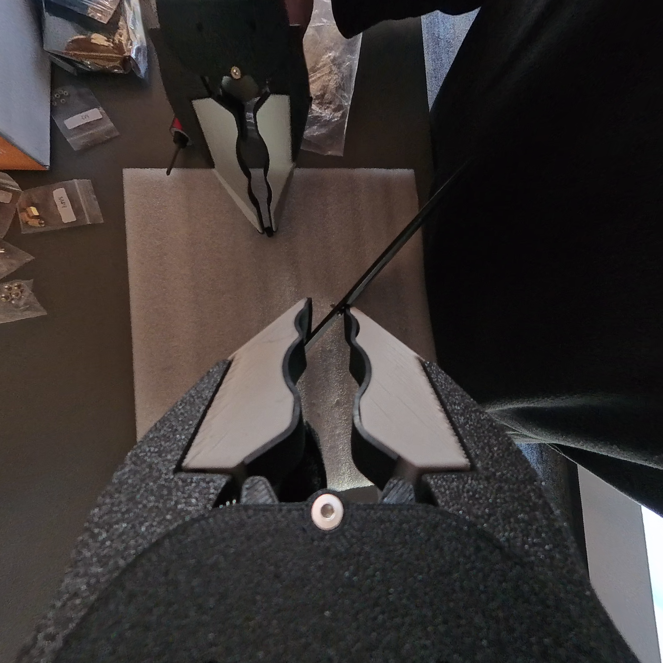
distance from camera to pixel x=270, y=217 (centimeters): 24.6
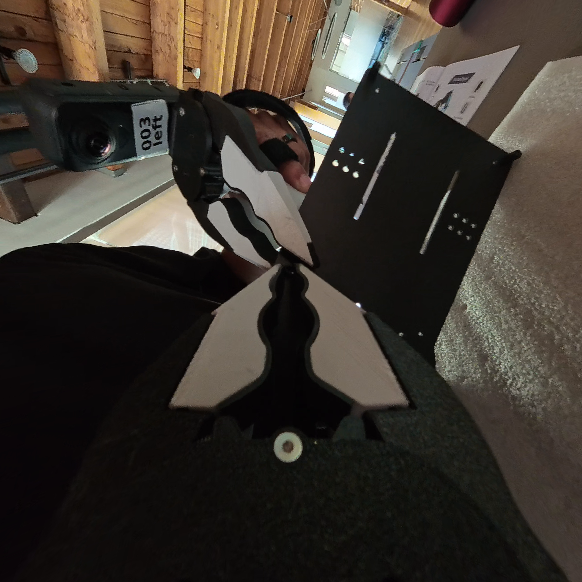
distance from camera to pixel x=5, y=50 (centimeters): 157.5
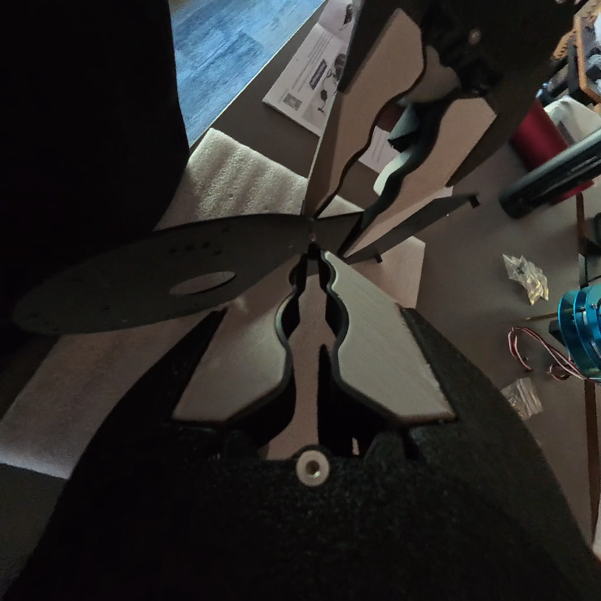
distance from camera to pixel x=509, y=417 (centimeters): 6.3
